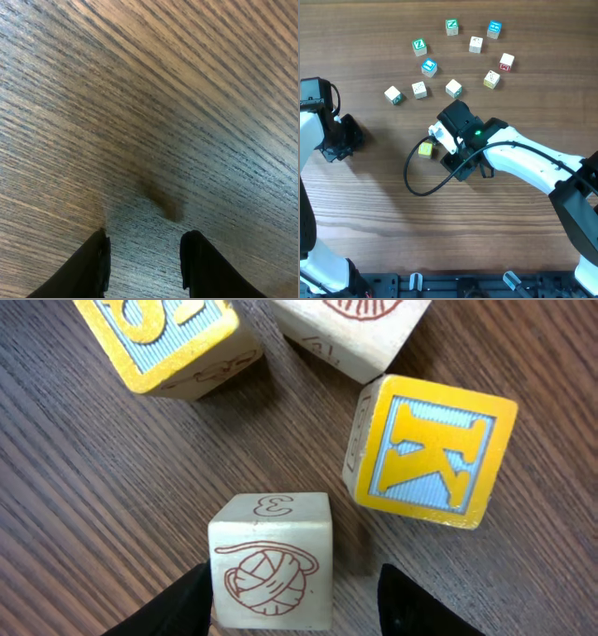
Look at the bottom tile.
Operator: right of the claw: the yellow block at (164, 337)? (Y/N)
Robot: N.
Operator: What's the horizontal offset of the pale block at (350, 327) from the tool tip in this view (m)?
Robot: 0.012 m to the right.
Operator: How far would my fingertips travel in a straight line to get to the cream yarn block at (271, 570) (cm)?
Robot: 2.1 cm.
